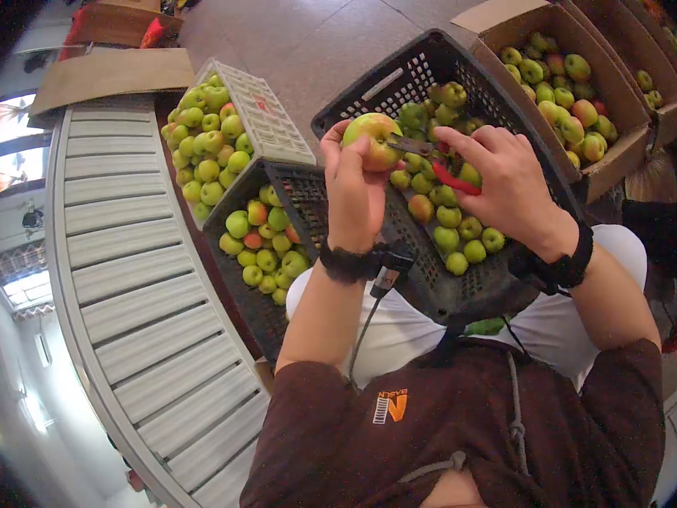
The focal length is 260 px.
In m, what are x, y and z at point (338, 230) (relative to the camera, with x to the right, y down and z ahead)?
(0.000, -0.023, 0.257)

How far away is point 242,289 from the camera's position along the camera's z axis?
78.8 cm

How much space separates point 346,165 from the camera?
0.741ft

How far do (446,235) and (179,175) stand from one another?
86.2 centimetres

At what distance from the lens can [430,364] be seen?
33.2 cm

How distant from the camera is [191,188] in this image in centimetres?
69.7

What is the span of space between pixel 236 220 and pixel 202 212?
14.8 cm

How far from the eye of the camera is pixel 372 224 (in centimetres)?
27.0

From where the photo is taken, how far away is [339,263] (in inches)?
10.93

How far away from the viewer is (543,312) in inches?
12.76

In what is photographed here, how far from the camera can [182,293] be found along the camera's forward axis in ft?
2.719

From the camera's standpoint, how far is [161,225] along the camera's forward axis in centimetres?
98.6

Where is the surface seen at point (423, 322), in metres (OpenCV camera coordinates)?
(0.147, 0.119, 0.423)

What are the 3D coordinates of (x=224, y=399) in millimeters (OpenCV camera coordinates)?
(-388, 481, 710)

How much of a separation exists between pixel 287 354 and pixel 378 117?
0.307 metres
